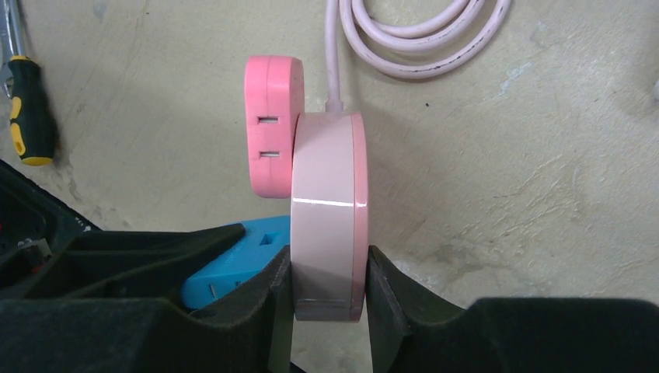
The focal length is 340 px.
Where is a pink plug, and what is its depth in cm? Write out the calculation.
Pixel: (274, 125)
Edges: (273, 56), (273, 197)
Apparent size = 197 − 56 = 141 px
Actual size ≈ 5.3 cm
Distance = focal length × actual size / apparent size = 340 × 5.3 / 141 = 12.8 cm
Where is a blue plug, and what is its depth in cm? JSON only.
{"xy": [234, 265], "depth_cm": 15.4}
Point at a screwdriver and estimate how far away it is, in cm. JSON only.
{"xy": [27, 109], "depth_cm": 29.8}
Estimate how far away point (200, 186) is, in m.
0.264
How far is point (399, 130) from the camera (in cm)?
21.0
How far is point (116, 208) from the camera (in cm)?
29.6
